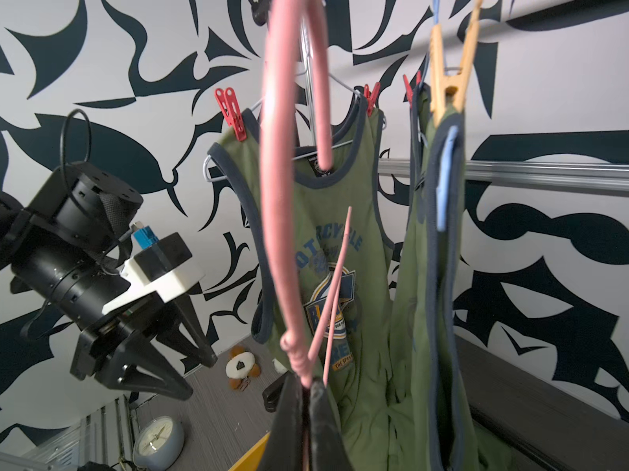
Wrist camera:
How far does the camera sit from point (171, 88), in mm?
584 mm.

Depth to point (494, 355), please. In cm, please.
61 cm.

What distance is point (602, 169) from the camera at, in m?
0.39 m.

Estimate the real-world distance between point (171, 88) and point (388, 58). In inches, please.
19 in.

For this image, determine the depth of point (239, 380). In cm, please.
65 cm.

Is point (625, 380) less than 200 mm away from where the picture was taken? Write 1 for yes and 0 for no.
0

